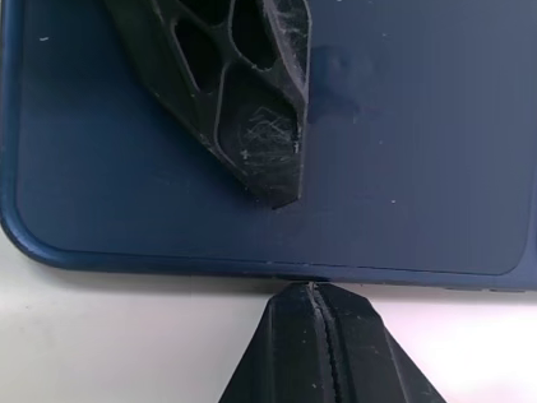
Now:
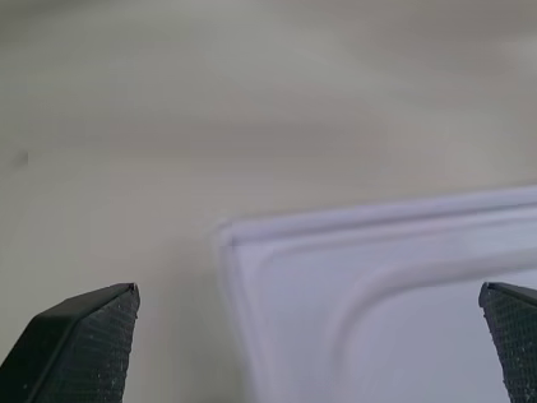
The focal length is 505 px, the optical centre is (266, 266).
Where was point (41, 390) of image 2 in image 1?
on the gripper
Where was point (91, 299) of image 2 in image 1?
on the gripper
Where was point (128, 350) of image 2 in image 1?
on the gripper
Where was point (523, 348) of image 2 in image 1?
on the gripper
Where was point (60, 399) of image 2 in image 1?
on the gripper
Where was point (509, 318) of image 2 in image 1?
on the gripper
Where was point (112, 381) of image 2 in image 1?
on the gripper
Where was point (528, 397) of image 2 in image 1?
on the gripper
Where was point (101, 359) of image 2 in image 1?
on the gripper
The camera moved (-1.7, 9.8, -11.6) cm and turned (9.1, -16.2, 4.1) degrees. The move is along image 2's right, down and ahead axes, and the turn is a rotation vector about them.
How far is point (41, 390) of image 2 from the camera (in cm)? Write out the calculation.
In image 1: it moves with the camera, so can't triangulate
Depth: about 6.1 cm
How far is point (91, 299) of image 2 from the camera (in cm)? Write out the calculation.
In image 1: it moves with the camera, so can't triangulate
Depth: about 8.4 cm
